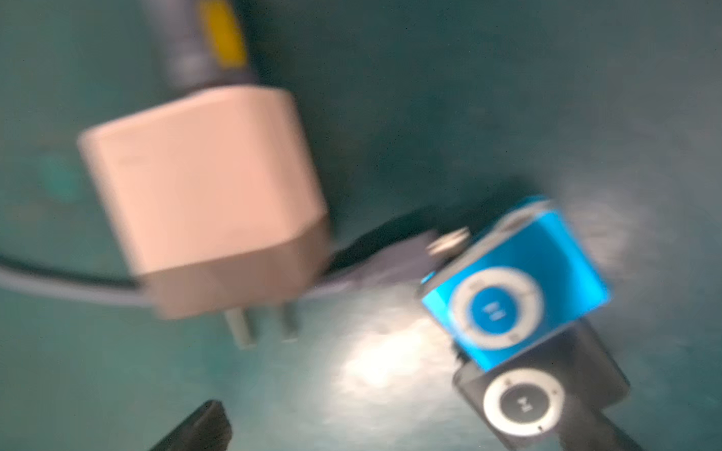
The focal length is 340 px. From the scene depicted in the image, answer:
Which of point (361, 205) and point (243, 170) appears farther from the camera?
point (361, 205)

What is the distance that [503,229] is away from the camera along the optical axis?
81 millimetres

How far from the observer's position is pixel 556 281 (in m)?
0.08

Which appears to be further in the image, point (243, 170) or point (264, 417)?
point (264, 417)

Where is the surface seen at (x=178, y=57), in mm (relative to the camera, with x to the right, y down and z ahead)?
(-37, -32, 74)

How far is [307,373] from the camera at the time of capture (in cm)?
12.2

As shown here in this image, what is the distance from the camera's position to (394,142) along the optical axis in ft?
0.30

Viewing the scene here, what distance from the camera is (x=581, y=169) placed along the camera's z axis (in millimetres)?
84

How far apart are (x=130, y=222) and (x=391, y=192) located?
2.51 inches

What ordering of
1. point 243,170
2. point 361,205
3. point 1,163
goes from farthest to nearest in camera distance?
point 1,163 → point 361,205 → point 243,170

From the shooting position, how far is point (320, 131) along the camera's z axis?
0.10 metres

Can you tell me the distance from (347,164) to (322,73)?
0.02 metres

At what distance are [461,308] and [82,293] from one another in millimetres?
133

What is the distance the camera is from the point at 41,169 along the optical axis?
12.0 cm

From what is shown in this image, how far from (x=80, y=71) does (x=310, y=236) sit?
0.276ft

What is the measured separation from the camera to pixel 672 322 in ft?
0.29

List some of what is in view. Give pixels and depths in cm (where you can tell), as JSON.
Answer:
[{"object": "grey cable plug", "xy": [398, 261]}, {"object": "beige charger", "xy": [207, 203], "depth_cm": 8.0}]

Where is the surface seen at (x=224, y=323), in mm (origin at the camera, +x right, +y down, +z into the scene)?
(-46, 32, 123)
